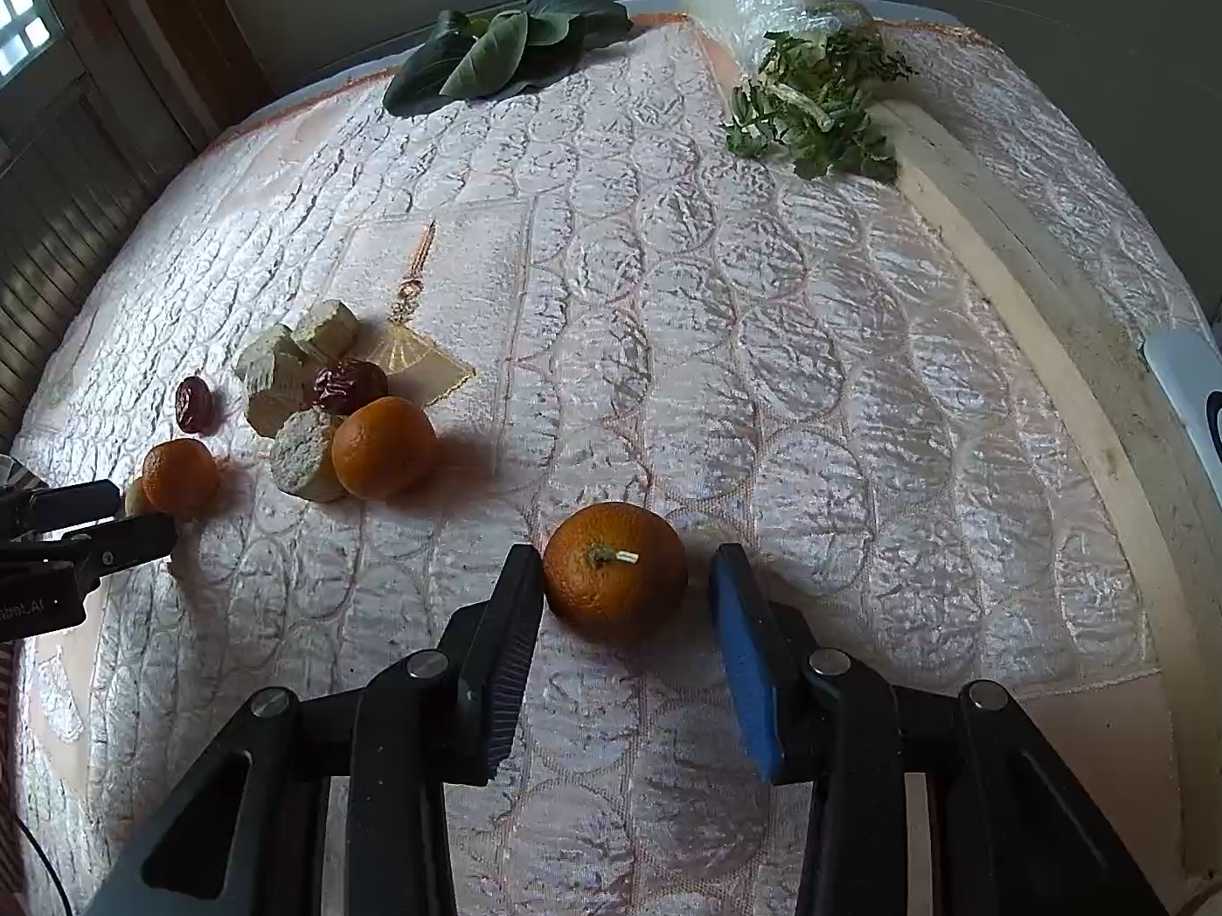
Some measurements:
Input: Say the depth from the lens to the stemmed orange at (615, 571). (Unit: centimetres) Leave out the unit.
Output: 10.6
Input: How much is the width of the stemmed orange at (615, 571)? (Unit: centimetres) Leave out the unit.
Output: 3.1
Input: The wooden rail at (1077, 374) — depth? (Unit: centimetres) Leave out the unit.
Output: 10.9
